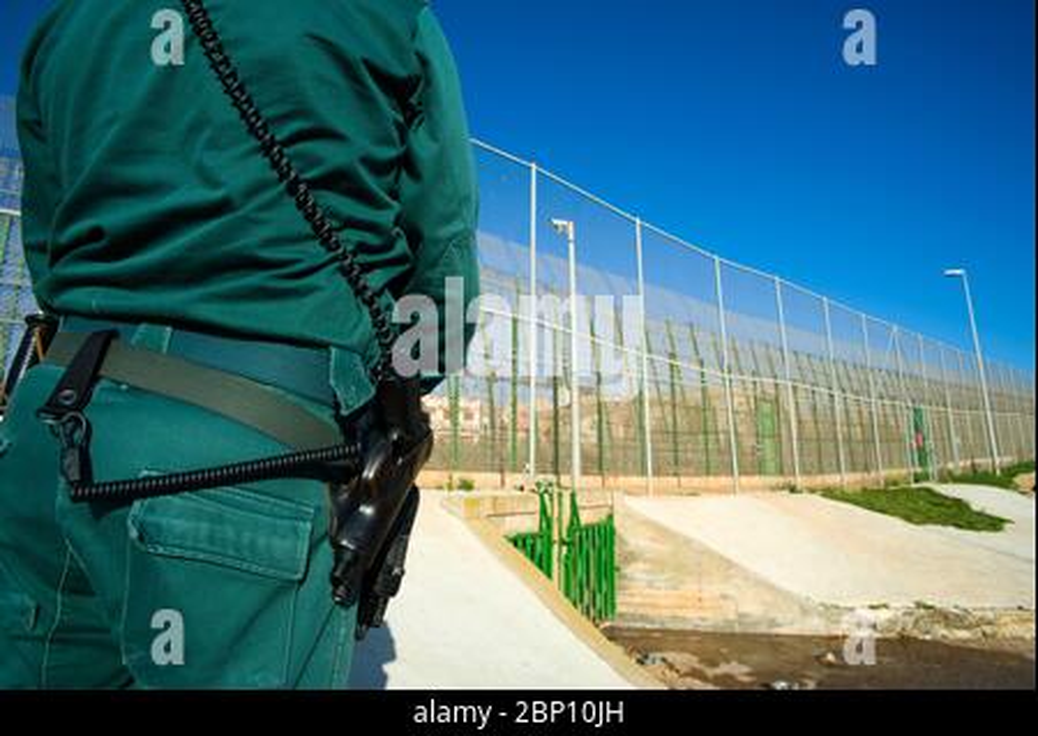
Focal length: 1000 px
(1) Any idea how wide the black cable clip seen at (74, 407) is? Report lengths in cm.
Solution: Looks like 4.2 cm.
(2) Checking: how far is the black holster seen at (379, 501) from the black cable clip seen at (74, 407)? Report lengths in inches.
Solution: ~12.6 in
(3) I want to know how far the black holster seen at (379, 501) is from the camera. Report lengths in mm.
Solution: Maybe 1056 mm.
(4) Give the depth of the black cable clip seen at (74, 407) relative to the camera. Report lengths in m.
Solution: Estimated at 1.001 m.
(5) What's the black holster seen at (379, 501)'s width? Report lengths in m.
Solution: About 0.094 m, judging by the image.
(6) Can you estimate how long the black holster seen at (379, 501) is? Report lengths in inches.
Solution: That's around 11.1 in.
